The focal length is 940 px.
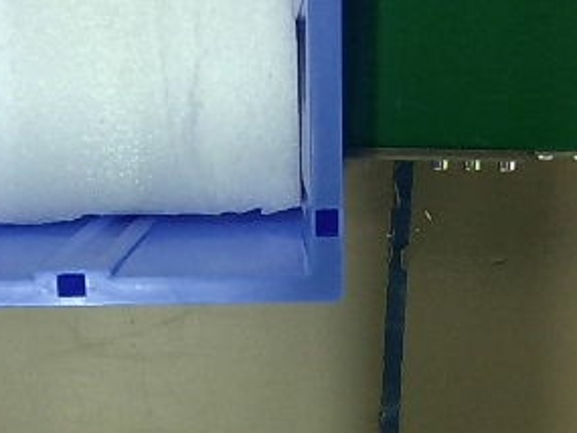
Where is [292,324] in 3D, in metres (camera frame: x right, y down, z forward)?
(0.002, 0.057, 0.491)

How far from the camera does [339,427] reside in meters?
0.499

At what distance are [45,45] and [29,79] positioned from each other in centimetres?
1.7

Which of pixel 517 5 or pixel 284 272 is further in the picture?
pixel 517 5

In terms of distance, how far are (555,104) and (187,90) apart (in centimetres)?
16.2

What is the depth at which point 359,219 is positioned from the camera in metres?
0.483

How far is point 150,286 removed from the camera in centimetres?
34.3

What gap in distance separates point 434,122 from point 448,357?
0.480 feet

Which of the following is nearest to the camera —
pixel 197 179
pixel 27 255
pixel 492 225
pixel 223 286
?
pixel 223 286

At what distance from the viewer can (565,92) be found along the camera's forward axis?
40.4cm

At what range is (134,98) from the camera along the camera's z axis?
17.24 inches

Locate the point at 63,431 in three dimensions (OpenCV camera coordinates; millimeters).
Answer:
(-123, 117, 499)

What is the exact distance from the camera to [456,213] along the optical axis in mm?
483

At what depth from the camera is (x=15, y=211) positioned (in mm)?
445

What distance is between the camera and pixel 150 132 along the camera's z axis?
44.1 cm

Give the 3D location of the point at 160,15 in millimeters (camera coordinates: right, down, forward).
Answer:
(-58, -91, 433)

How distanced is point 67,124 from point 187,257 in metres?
0.107

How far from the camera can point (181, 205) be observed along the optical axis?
17.56 inches

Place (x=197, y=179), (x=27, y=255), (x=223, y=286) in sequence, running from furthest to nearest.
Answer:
(x=197, y=179) > (x=27, y=255) > (x=223, y=286)

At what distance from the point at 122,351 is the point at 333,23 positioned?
0.236 metres

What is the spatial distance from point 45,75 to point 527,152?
21.9 centimetres

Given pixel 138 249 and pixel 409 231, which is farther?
pixel 409 231

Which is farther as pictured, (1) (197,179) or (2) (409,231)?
(2) (409,231)
